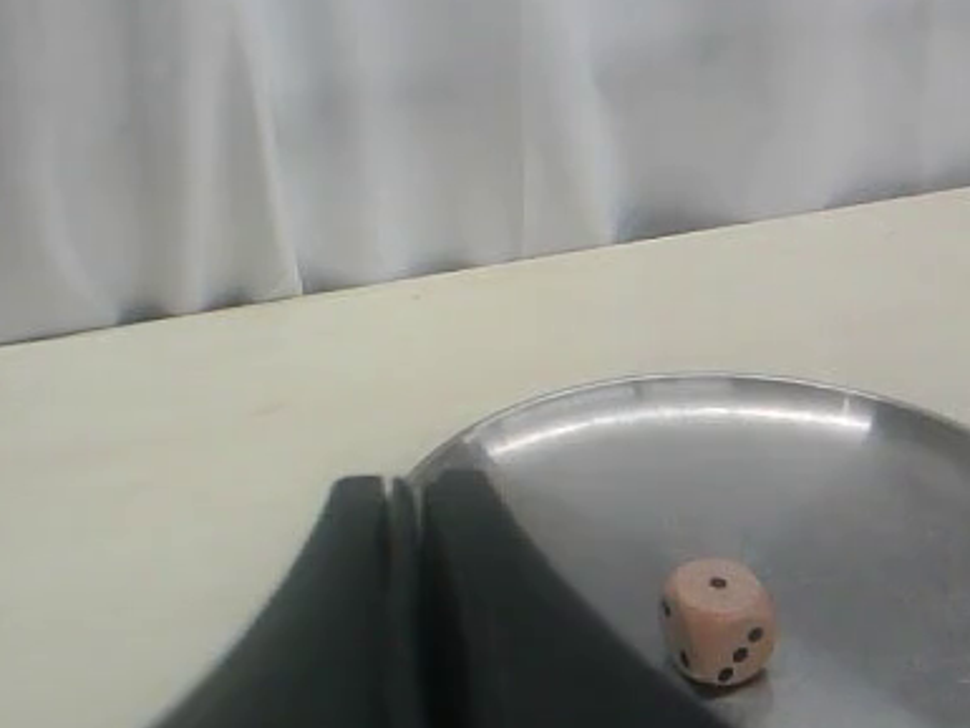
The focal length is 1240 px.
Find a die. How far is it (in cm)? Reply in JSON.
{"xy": [716, 623], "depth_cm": 37.6}
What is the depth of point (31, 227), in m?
0.655
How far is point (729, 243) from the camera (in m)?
0.718
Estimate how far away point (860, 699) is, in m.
0.374
